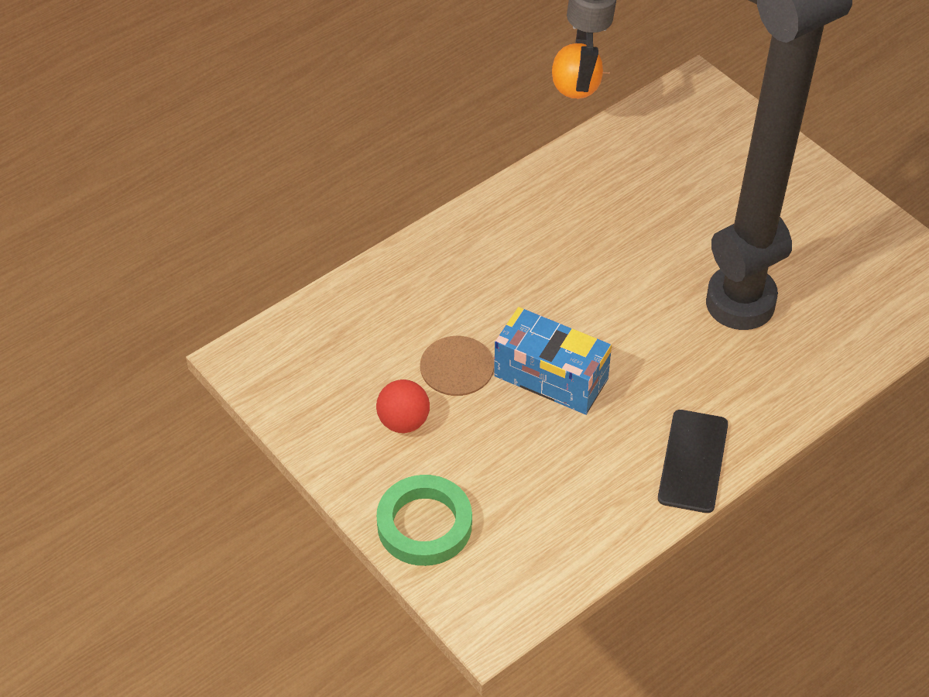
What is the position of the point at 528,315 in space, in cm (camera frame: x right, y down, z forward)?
(8.1, -4.2, 218.6)

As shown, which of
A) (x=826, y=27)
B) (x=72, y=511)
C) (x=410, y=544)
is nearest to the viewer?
(x=410, y=544)

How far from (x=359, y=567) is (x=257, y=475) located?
11.03 inches

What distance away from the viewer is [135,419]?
3284 mm

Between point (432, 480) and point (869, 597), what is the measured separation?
1.243 m

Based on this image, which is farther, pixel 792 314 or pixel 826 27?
pixel 826 27

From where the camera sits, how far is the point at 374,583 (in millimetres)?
3058

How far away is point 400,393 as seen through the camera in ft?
6.948

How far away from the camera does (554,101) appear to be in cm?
382.3

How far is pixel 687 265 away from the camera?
7.659 ft

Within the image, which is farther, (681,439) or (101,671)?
(101,671)

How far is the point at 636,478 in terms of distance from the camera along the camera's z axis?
211.9 centimetres

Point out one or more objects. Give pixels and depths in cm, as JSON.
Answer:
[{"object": "phone", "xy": [693, 461], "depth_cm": 212.4}, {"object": "coaster", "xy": [457, 365], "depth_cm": 222.3}]

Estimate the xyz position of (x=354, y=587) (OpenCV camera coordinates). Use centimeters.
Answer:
(-19.5, 42.3, 305.4)

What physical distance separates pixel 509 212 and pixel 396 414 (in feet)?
1.364

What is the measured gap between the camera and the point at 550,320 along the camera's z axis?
218.1cm

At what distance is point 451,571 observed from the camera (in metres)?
2.038

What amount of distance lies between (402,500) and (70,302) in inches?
62.20
